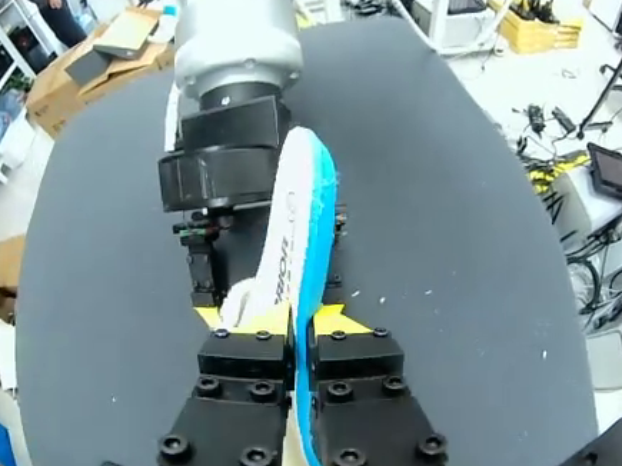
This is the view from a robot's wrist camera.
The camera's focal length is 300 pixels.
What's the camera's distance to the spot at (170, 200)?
The depth is 0.141 m.

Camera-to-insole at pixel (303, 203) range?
0.098 m.

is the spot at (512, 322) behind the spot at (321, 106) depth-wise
no

